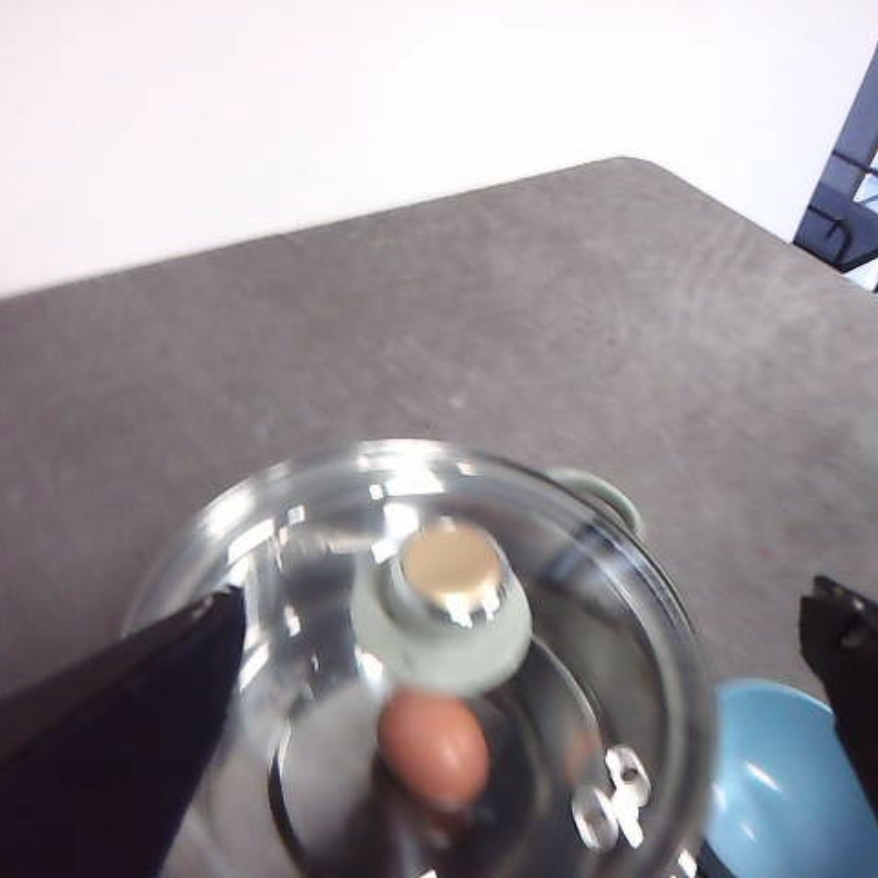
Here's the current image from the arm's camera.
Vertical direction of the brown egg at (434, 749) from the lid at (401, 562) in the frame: down
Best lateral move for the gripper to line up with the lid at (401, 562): left.
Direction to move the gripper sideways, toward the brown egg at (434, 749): left.
